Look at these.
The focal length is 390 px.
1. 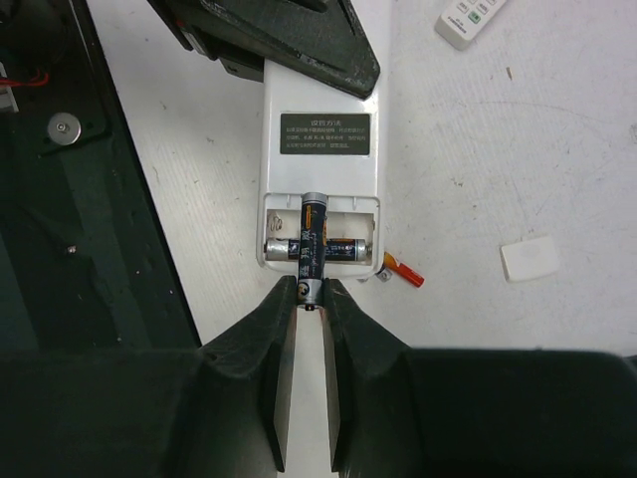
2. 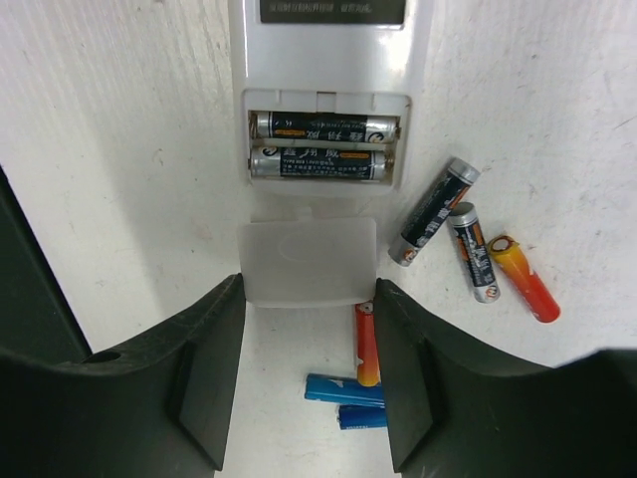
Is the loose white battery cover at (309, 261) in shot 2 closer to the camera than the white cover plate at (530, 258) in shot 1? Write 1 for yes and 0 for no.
1
